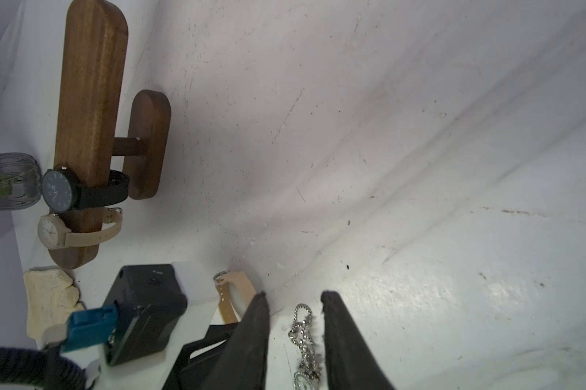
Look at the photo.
**What lateral direction should the gripper take to approach the black watch located at <65, 195>?**
Left

**which way from the beige rubber-strapped watch located at <55, 236> is the gripper in the image, left or right?**
Right

**In what sideways direction, relative to this photo, does the brown wooden stand located at <87, 145> have to be moved to line up with the gripper?**
Right

**Does the beige rubber-strapped watch located at <55, 236> need to move down or up in the image so that it reaches the brown wooden stand located at <87, 145>?**
Up

**Does the gripper undershoot the beige rubber-strapped watch located at <55, 236> with its fingertips when it advances 7cm in its pointing direction? True or false?**
True

**Looking at this image, if the gripper moves 30cm forward, will the fingertips stop short of the brown wooden stand located at <87, 145>? True or false?**
False

